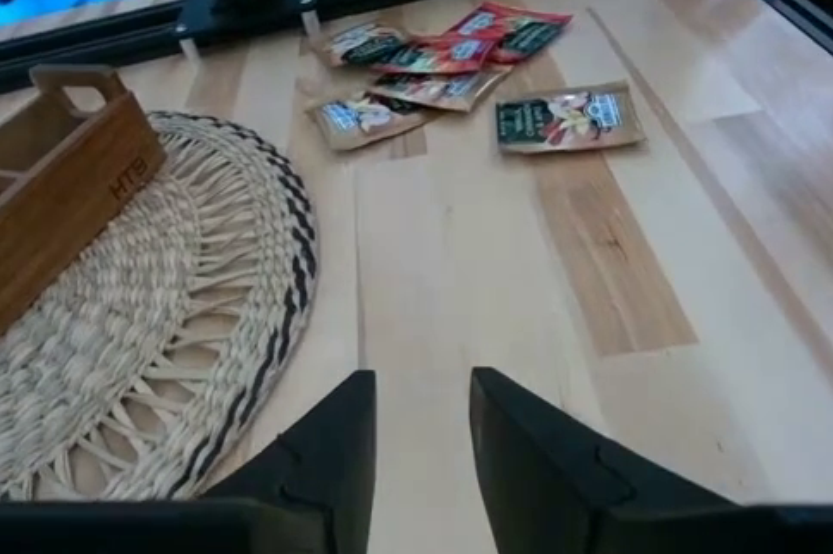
How far the fingers are from the red tea sachet at (450,54)?
=> Approx. 32.7 cm.
